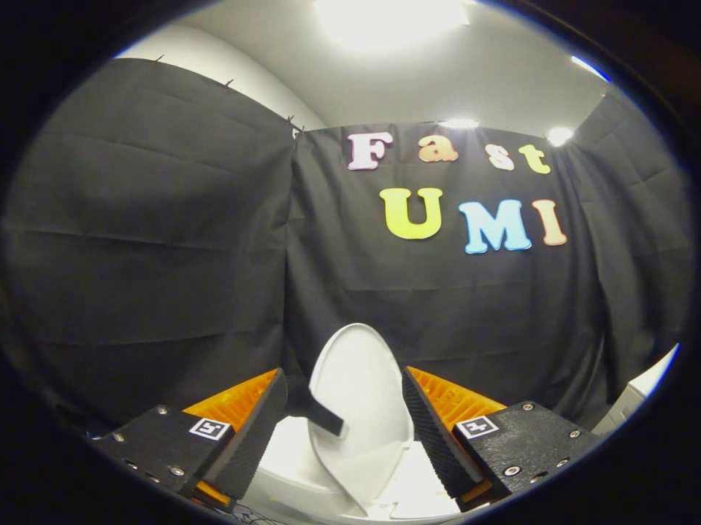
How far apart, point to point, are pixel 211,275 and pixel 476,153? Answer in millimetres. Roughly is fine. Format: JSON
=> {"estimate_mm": 1512}
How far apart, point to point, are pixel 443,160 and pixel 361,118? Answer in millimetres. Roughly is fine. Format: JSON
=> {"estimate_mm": 2017}
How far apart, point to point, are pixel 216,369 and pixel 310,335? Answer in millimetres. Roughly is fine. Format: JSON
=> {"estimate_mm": 465}
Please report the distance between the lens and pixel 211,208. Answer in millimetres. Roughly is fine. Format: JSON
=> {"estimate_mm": 740}
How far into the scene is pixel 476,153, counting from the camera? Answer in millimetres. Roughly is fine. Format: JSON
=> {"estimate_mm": 1138}
